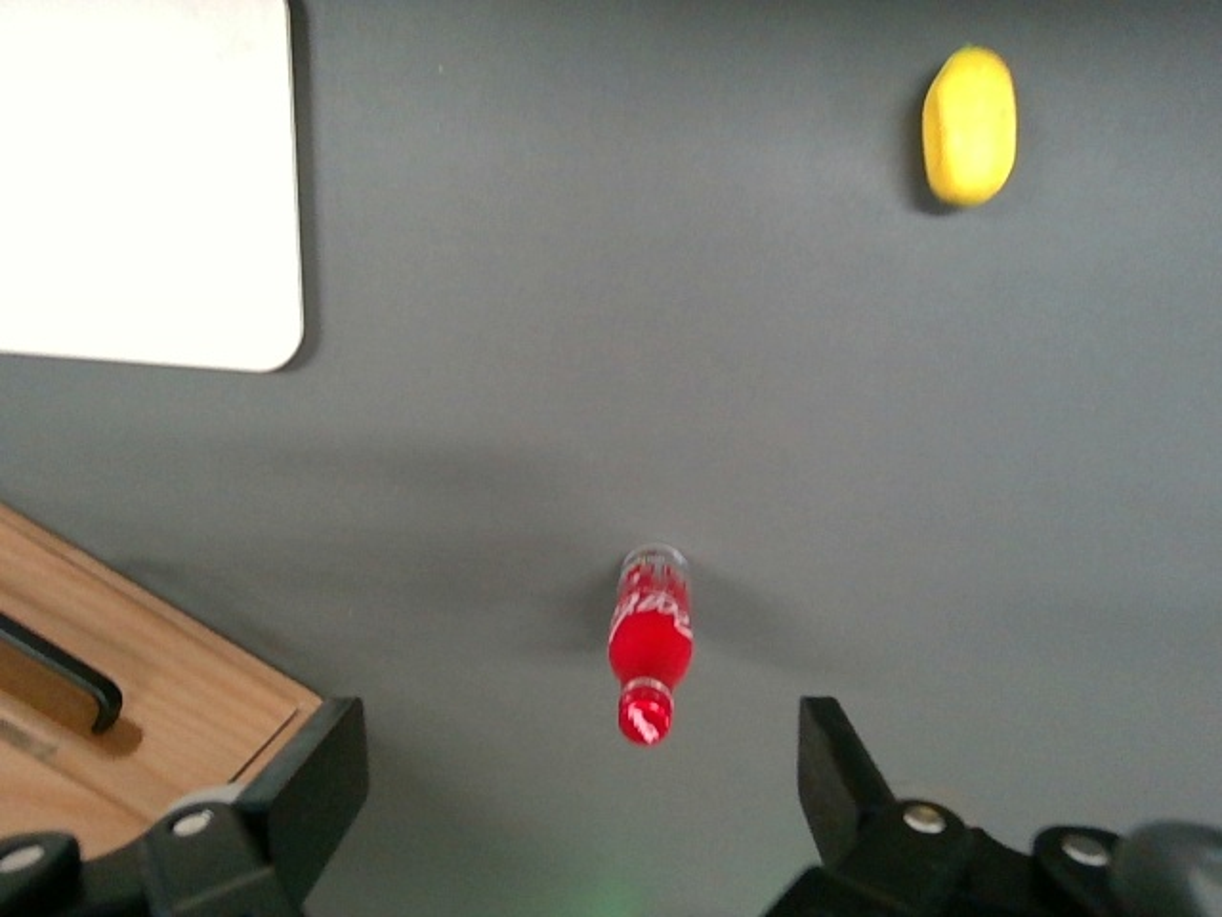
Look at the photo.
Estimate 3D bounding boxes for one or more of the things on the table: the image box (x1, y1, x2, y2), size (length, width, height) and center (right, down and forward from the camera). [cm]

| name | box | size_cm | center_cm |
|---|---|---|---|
| red soda bottle | [609, 544, 693, 745] | [4.5, 4.4, 17.8] | [2.5, 10.3, 46.1] |
| yellow oval object | [922, 46, 1018, 206] | [8.6, 4.8, 4.2] | [21.3, -19.9, 44.2] |

